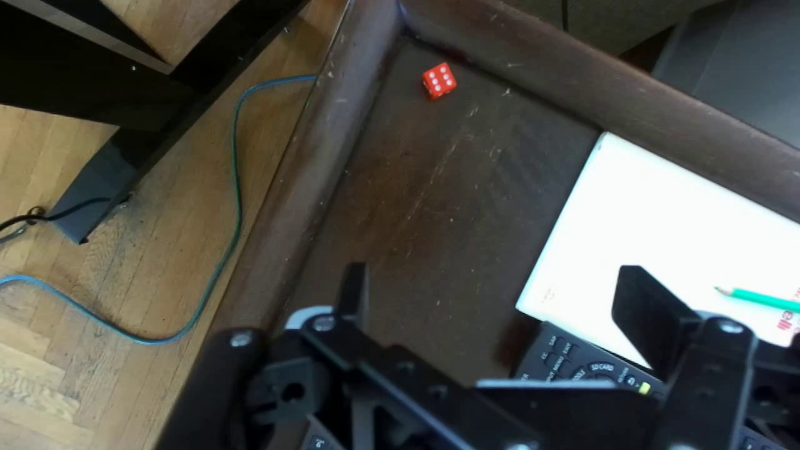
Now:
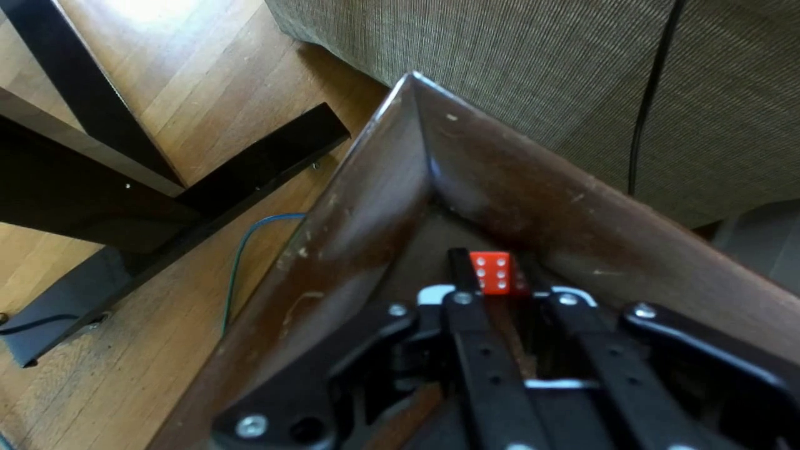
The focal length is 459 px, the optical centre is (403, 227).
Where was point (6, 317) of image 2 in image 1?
[42, 210]
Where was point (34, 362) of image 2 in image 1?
[85, 239]
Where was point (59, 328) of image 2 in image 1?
[98, 208]
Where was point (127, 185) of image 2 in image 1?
[133, 67]
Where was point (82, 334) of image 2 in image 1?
[115, 213]
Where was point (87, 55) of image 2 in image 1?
out of view
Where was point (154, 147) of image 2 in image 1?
[130, 30]
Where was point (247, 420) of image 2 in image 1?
on the gripper
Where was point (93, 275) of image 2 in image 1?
[113, 158]
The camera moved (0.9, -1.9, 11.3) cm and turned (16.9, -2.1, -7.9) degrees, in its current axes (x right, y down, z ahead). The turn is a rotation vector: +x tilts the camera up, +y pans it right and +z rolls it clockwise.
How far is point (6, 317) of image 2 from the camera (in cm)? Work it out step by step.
Match in image 1: (42, 210)
Lens distortion: small
Corrected for the turn = (42, 210) rotated by (-16.9, 2.1, 7.9) degrees = (59, 297)
Parallax in x = 59 - 6 = 53 px
Pixels from centre = 59 - 403 = -344 px
Depth = (focal length * move right - pixels from centre * move ahead) / parallax = (459 * 0.9 - (-344) * 11.3) / 53 = (413.1 - (-3887.2)) / 53 = 4300.3 / 53 = 81.1 cm
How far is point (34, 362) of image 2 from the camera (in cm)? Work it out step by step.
Match in image 1: (85, 239)
Lens distortion: small
Corrected for the turn = (85, 239) rotated by (-16.9, 2.1, 7.9) degrees = (90, 332)
Parallax in x = 90 - 34 = 56 px
Pixels from centre = 90 - 403 = -313 px
Depth = (focal length * move right - pixels from centre * move ahead) / parallax = (459 * 0.9 - (-313) * 11.3) / 56 = (413.1 - (-3536.9)) / 56 = 3950 / 56 = 70.5 cm
